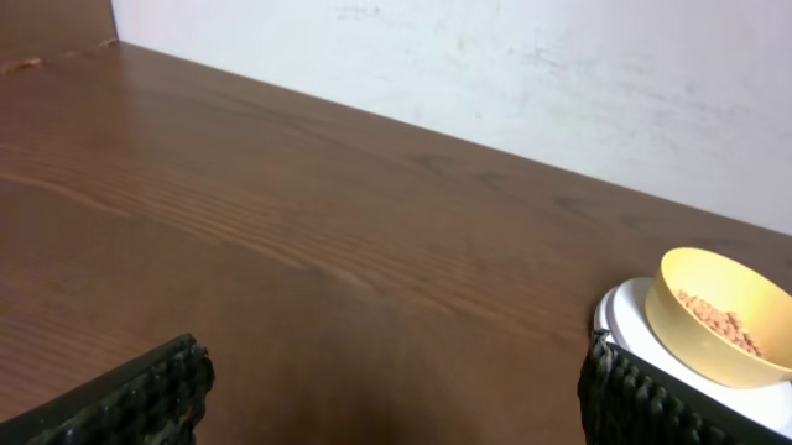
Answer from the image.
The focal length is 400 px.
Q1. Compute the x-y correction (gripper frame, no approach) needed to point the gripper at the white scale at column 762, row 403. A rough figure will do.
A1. It's 27 centimetres right and 18 centimetres down in the gripper's frame.

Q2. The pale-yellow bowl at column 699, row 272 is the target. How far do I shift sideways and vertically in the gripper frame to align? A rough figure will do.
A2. Move 27 centimetres right and 12 centimetres down.

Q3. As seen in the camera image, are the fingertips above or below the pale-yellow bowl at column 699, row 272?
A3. In the camera image, the fingertips are below the pale-yellow bowl at column 699, row 272.

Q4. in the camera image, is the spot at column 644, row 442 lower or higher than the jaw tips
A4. The spot at column 644, row 442 is lower in the camera image.

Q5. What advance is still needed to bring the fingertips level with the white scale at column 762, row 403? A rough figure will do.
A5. Close to 13 centimetres.

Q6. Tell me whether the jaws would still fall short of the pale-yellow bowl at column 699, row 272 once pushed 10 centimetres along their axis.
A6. yes

